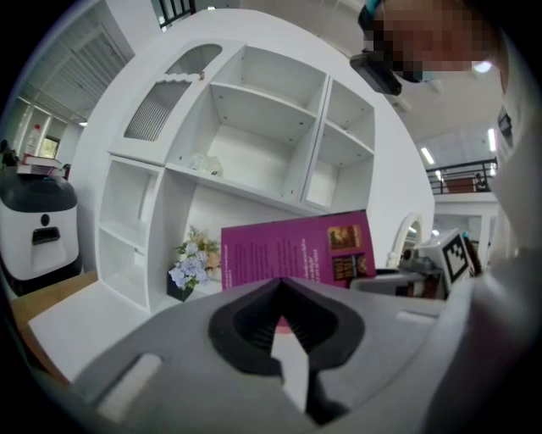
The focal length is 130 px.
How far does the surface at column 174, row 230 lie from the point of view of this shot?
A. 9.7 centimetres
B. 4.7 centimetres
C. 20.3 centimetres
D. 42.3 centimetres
D

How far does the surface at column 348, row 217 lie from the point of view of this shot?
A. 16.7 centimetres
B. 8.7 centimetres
A

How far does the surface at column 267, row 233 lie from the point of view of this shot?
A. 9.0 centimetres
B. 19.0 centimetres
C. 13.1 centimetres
B

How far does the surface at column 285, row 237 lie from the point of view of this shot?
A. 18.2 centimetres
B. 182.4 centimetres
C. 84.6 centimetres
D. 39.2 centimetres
A

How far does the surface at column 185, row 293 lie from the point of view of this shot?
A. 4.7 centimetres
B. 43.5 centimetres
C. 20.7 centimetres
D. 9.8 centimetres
B

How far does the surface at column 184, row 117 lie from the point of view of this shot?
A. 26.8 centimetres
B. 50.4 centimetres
A

